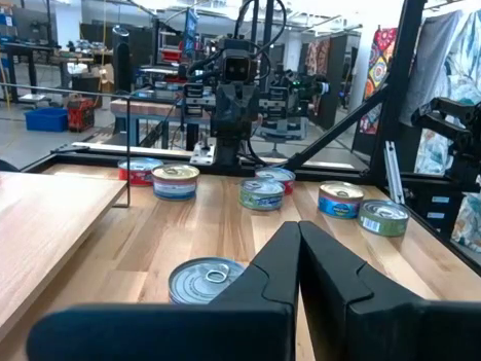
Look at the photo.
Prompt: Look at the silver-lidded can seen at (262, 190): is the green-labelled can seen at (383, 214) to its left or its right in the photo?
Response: right

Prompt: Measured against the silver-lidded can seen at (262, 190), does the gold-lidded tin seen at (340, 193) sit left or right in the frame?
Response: right

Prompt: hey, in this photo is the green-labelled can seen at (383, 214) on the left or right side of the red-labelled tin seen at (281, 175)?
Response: right

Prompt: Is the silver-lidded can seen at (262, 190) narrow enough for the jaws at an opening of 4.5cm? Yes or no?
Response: no

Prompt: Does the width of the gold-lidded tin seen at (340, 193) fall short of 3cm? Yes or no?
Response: no

